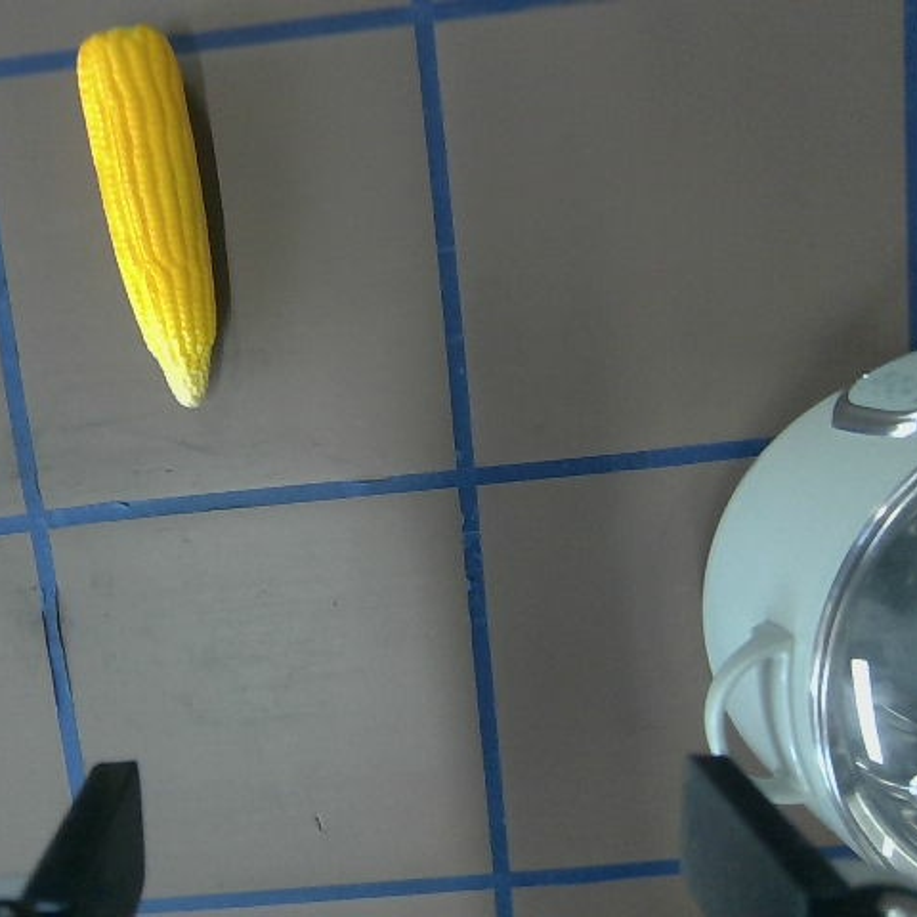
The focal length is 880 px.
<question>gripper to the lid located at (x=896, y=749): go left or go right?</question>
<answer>right</answer>
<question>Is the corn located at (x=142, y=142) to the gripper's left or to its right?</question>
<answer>left</answer>
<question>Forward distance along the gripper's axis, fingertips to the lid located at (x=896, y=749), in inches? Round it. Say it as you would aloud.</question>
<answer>seven inches</answer>
